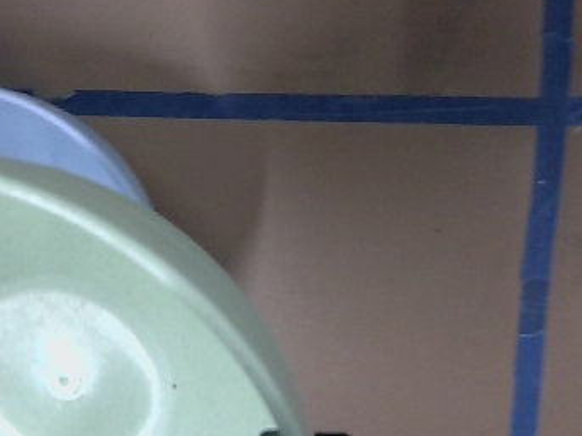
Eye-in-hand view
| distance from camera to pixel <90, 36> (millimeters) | 288 |
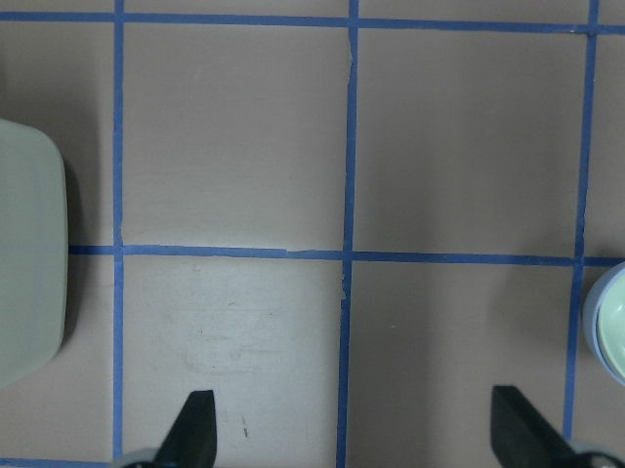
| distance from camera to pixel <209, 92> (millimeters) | 467 |
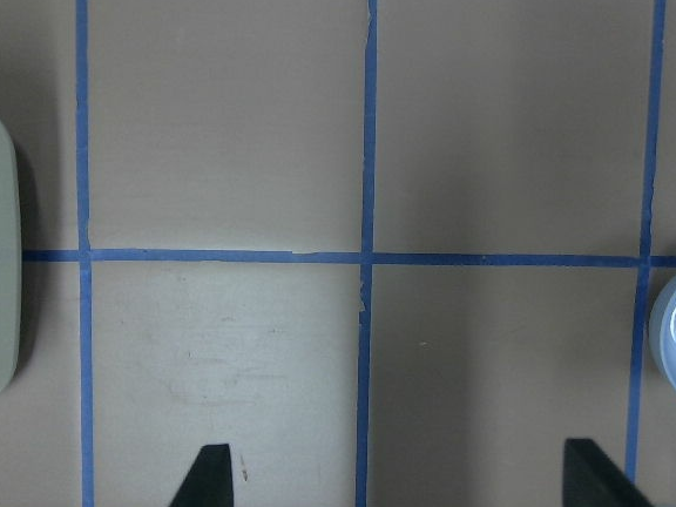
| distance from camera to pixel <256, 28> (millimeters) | 458 |
